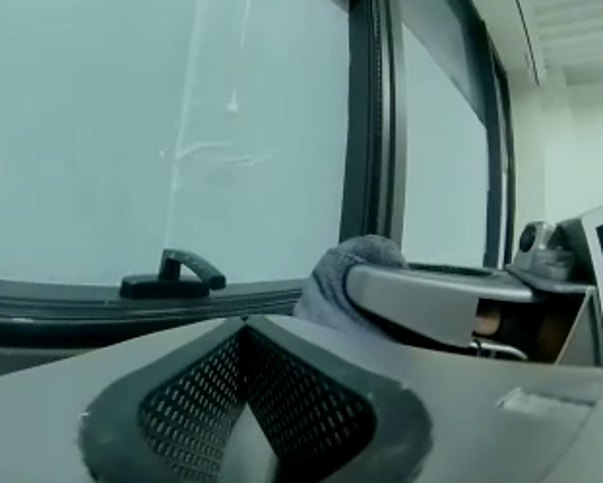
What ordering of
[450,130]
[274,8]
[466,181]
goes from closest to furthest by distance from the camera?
[274,8]
[450,130]
[466,181]

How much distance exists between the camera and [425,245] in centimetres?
103.5

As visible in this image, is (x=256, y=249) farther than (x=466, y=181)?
No

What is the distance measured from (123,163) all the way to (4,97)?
163 millimetres

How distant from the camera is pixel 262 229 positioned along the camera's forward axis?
1.597ft

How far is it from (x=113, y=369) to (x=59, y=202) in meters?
0.293

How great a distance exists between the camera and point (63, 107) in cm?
23.6

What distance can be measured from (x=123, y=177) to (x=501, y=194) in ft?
7.261

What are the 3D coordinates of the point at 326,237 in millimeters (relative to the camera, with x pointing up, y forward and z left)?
(7, 609, -51)

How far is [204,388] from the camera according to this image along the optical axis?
0.295 ft

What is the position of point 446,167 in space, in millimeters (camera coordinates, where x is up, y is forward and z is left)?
(274, 1172, -607)

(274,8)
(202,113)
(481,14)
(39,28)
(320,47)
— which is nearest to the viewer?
(39,28)

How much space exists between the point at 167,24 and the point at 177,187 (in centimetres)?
23.8

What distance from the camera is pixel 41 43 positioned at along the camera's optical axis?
195mm

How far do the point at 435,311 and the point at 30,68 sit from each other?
0.430m

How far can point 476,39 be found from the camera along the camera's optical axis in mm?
1830

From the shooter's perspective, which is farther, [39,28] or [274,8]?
[274,8]

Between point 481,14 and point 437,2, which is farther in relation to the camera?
point 481,14

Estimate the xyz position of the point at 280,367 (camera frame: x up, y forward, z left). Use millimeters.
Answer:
(-42, 98, 6)

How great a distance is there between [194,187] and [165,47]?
20.5 centimetres

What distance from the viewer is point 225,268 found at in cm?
44.5

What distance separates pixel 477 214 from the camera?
5.458 feet

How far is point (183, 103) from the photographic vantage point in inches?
13.58
